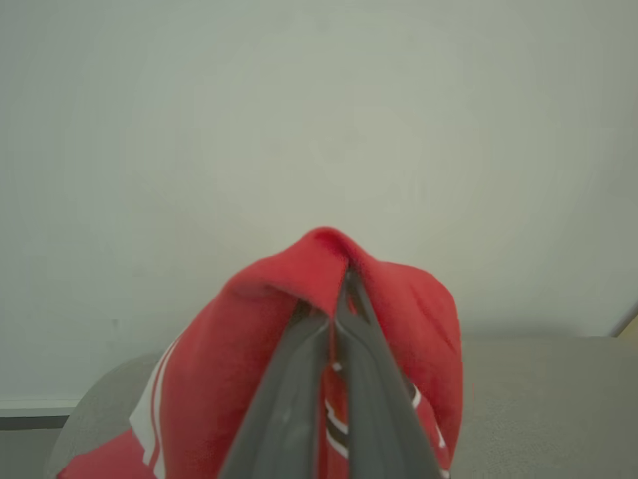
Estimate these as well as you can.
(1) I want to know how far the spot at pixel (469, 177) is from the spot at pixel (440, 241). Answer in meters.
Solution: 0.106
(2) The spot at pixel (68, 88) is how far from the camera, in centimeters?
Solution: 32.8
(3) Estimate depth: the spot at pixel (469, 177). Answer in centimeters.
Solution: 44.2
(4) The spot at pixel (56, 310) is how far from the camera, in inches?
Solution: 17.4
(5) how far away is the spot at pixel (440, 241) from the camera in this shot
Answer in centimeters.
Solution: 49.3
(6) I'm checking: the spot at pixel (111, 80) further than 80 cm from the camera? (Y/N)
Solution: N
